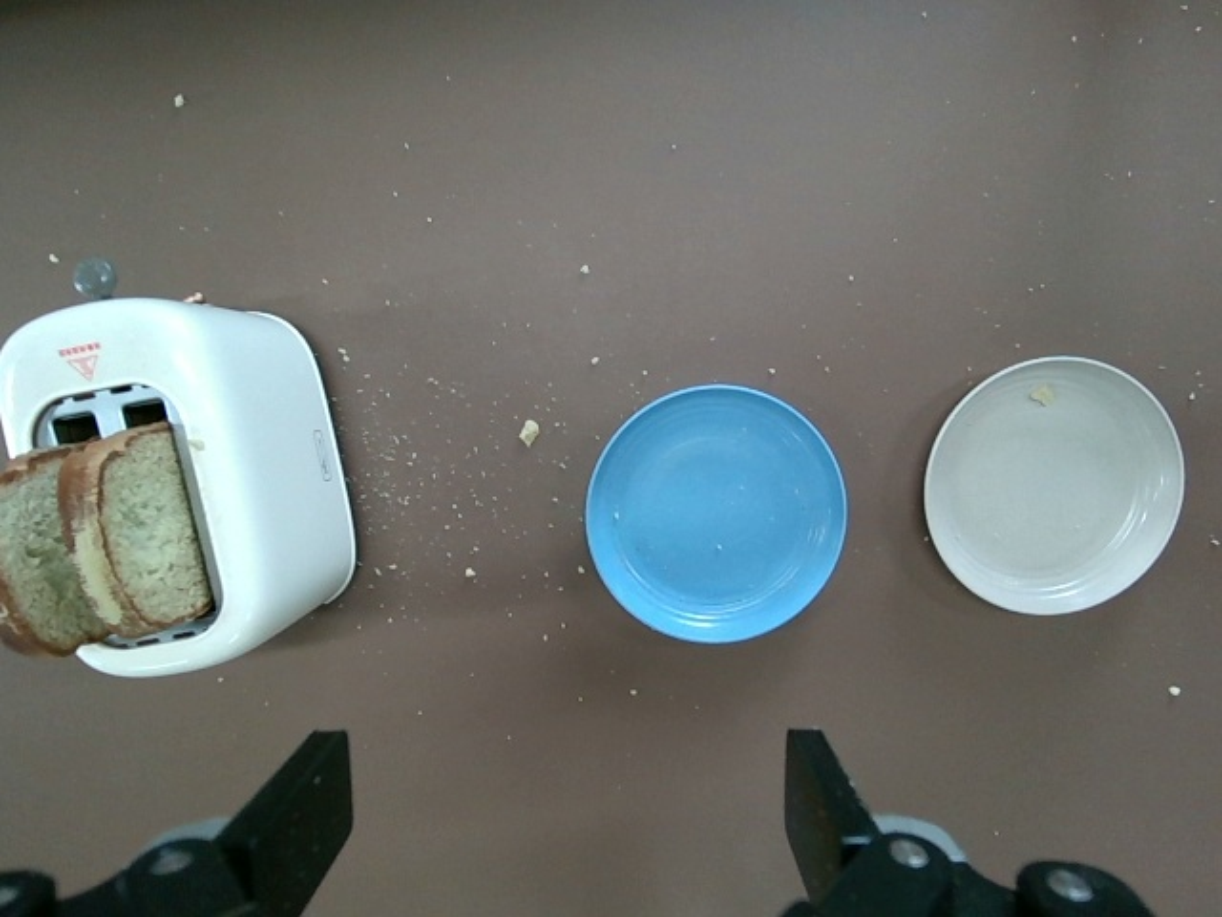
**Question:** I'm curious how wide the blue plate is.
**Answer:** roughly 0.197 m

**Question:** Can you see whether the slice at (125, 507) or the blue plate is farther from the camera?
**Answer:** the blue plate

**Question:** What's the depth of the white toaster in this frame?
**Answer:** roughly 0.413 m

